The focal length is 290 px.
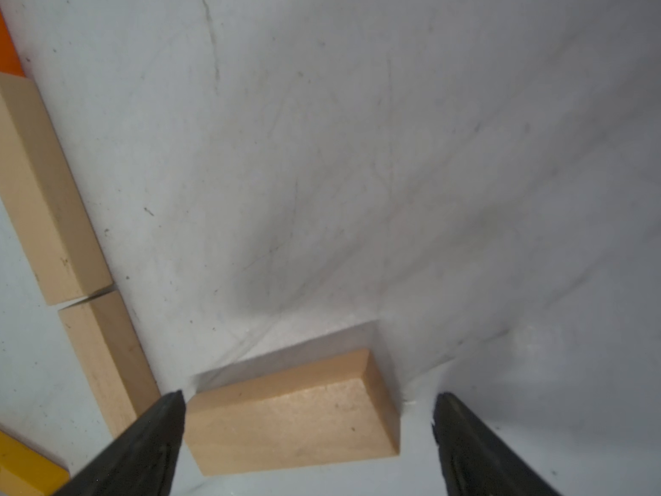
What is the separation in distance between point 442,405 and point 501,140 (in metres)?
0.07

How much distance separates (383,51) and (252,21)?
0.135ft

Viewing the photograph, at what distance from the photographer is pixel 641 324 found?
0.08 meters

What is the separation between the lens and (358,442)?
9.6 centimetres

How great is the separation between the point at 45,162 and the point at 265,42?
10.2 cm

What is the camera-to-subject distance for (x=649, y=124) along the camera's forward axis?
7.1cm

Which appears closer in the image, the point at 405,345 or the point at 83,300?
the point at 405,345

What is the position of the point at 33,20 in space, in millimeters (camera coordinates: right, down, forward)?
(-118, -84, 104)

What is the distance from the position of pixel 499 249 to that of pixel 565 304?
0.072 ft

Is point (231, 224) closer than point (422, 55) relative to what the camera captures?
No

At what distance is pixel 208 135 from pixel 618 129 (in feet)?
0.37

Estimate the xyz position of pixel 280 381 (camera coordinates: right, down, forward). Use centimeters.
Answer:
(-1.9, 4.6, 10.6)

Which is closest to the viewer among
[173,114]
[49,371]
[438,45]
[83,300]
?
[438,45]

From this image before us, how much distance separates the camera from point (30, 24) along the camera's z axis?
0.343ft

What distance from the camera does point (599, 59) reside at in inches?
2.77

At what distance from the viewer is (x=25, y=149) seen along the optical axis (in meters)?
0.10

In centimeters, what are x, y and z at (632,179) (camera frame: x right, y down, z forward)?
(7.2, -1.5, 7.4)

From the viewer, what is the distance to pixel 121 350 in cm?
12.3

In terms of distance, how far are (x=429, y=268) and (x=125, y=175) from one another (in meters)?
0.12

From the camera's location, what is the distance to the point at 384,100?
0.08 metres

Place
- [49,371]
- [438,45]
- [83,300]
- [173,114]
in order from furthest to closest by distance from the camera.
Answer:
[49,371] > [83,300] > [173,114] > [438,45]

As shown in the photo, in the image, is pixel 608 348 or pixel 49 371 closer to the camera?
pixel 608 348

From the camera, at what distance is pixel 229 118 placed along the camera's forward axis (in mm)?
94
